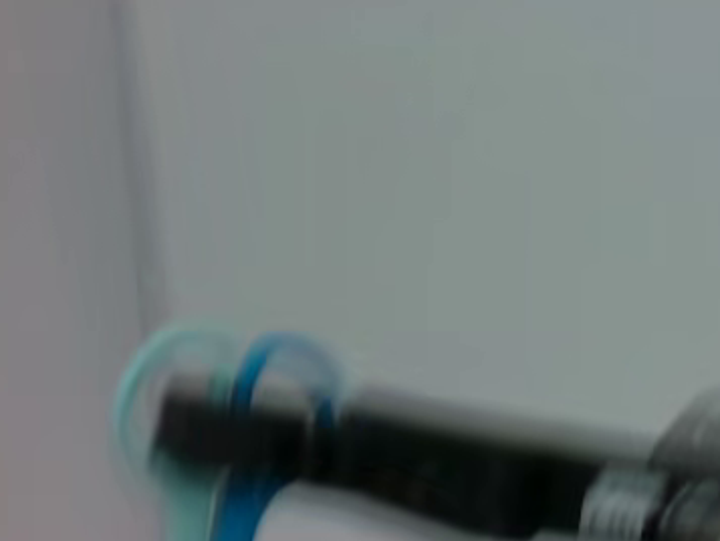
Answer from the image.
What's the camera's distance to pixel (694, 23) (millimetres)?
Estimated at 659 mm.
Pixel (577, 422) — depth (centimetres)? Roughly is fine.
About 73 cm from the camera.
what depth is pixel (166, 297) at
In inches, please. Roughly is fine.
Looks like 31 in.
